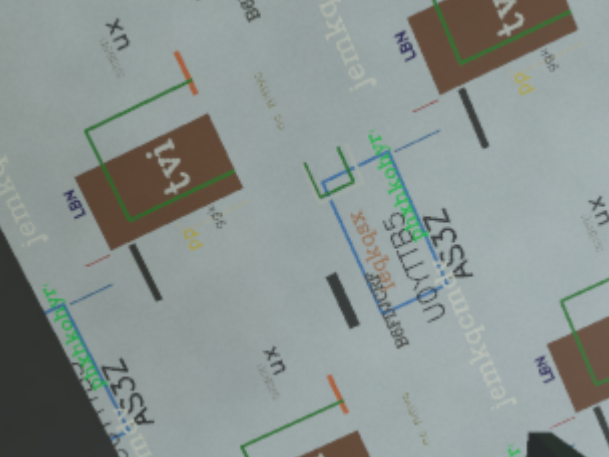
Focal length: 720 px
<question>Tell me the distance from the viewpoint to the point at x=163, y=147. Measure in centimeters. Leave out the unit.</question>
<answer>14.9</answer>
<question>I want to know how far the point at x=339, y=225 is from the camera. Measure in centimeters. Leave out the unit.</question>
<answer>15.5</answer>
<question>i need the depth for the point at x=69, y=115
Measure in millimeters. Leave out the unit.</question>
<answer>146</answer>
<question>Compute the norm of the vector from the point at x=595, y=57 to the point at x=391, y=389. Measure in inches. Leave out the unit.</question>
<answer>3.2</answer>
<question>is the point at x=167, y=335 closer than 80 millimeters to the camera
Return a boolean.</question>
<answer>false</answer>
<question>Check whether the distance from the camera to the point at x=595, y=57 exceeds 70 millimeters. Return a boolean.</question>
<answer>true</answer>
